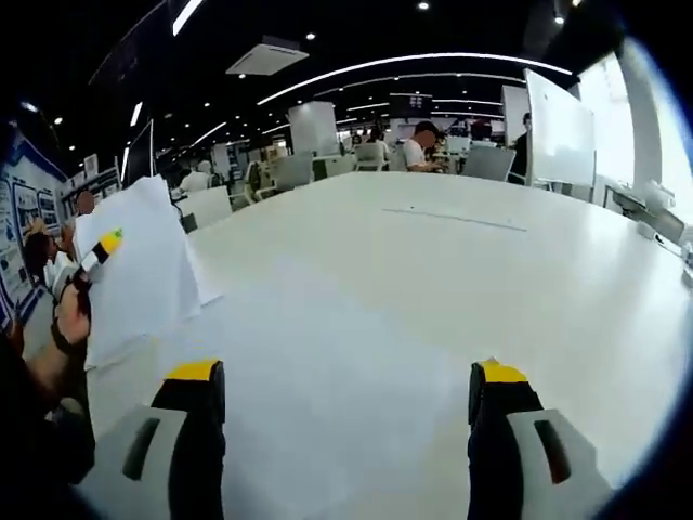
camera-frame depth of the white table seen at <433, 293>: 0.206 m
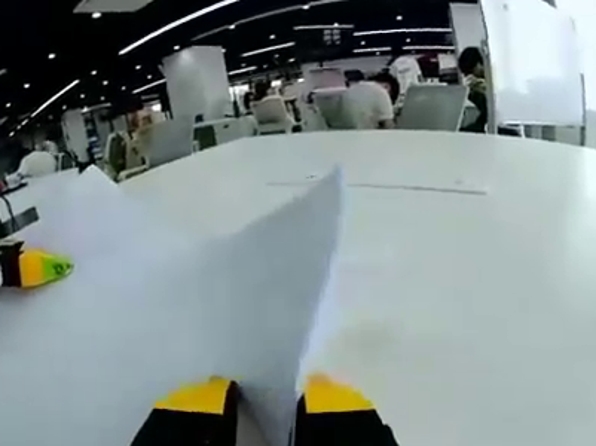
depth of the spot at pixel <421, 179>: 0.392 m
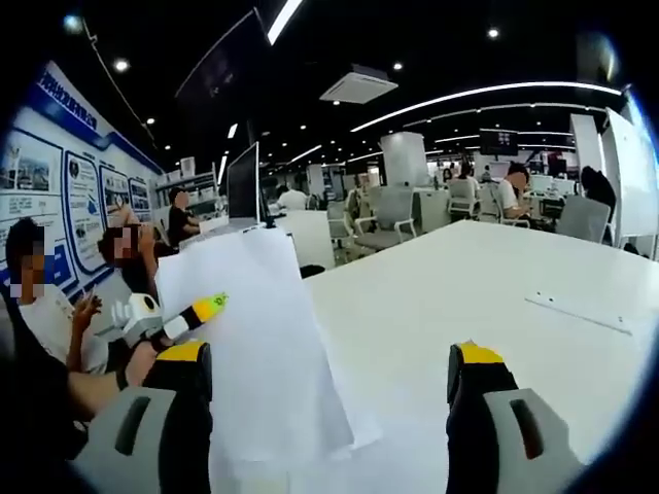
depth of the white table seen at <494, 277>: 0.377 m
